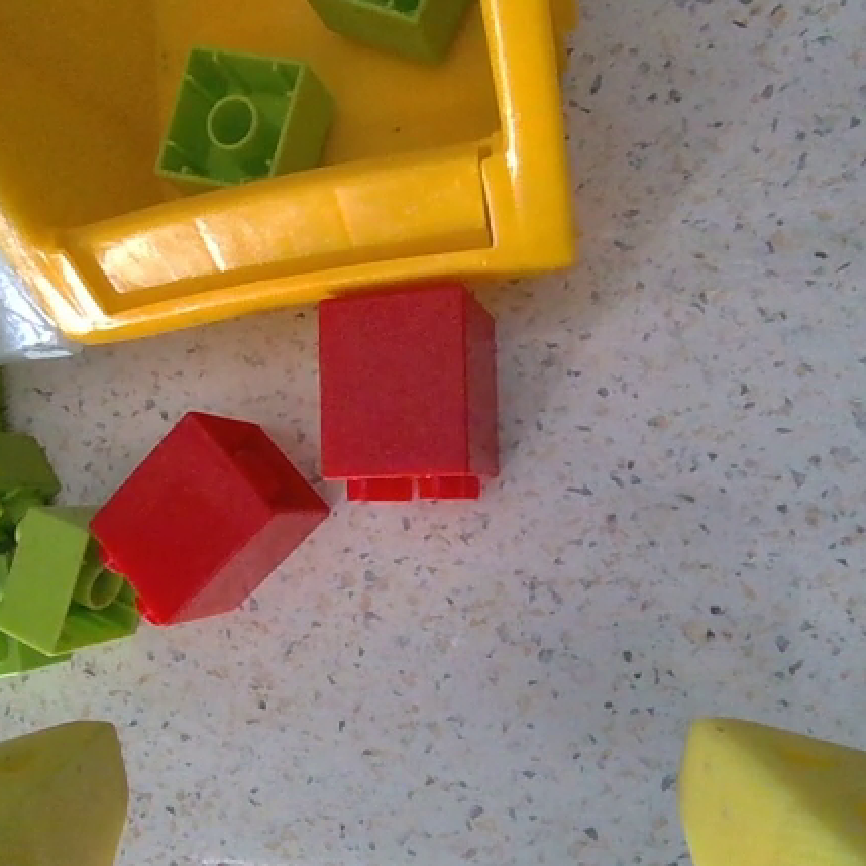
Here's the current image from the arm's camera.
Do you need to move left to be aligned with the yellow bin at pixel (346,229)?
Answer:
yes
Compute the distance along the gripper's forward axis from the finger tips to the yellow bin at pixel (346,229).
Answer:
around 9.5 centimeters
